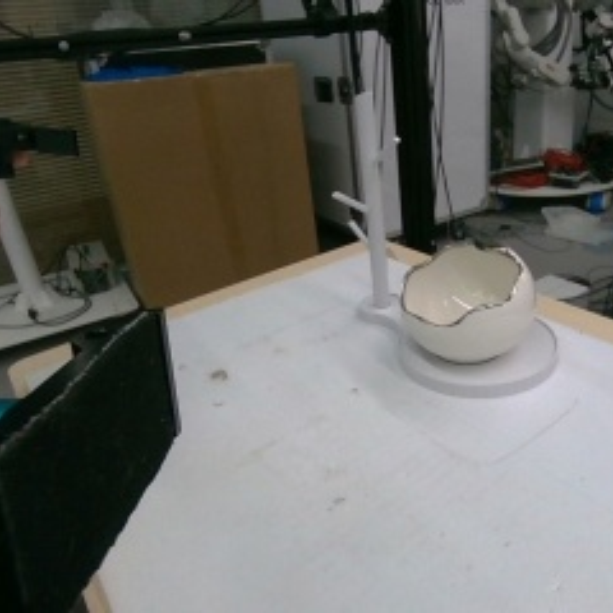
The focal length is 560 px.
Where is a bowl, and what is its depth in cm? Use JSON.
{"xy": [468, 289], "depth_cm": 59.6}
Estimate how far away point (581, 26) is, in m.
2.965
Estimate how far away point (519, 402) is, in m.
0.514
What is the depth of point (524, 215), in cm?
306.2
